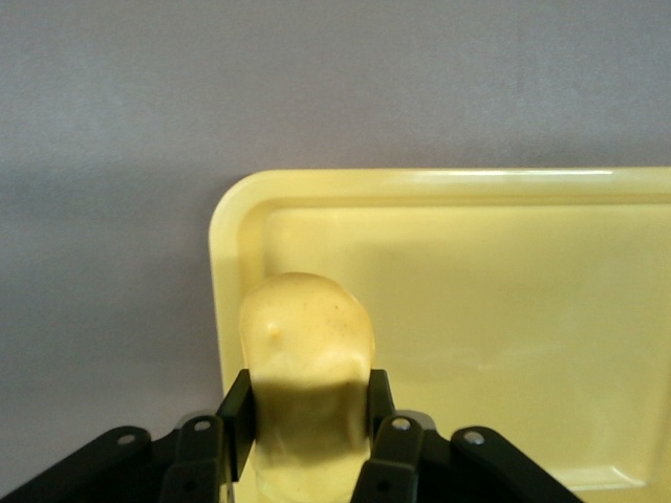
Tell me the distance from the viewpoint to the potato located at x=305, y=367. 13.6 cm
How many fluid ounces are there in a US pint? There are 16 US fluid ounces in a US pint.
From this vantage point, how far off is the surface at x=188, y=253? 24.5 cm
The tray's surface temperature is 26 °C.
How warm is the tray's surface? 26 °C
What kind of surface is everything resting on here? Everything is on a plain, smooth grey surface.
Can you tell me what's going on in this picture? A black two-fingered gripper is around a pale yellow, oblong, potato-like object over a shiny yellow tray with rounded corners.
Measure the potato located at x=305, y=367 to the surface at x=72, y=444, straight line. 23.9 cm
